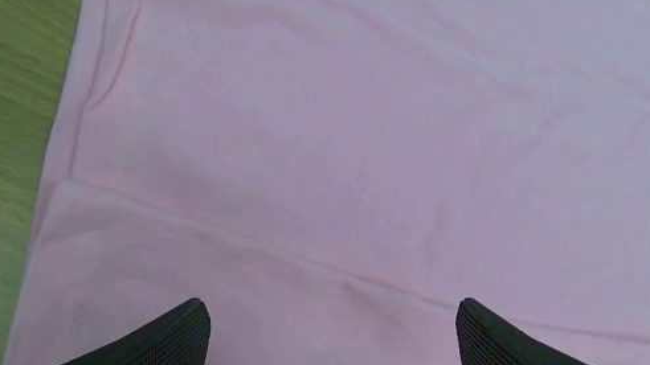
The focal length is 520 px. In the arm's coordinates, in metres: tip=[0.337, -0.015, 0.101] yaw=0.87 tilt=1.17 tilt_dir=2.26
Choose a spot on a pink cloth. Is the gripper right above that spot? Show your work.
Pink cloth: at (331, 131)
Where the gripper would land: (261, 335)
Offset right in the picture ≈ 0.031 m
Offset up in the picture ≈ 0.101 m
Picture right, in the arm's axes = (cos(yaw), sin(yaw)) = (cos(0.87), sin(0.87)) = (0.645, 0.764)
Picture up, in the arm's axes = (-sin(yaw), cos(yaw)) = (-0.764, 0.645)
Move = offset right × picture right + offset up × picture up = 0.031 × (0.645, 0.764) + 0.101 × (-0.764, 0.645) = (-0.057, 0.089) m
New position = tip + move = (0.337, -0.015) + (-0.057, 0.089) = (0.280, 0.074) m
Distance to move = √((-0.057)² + 0.089²) = 0.106 m
Lined up (within 0.02 m)? 0.106 ≥ 0.02, so no
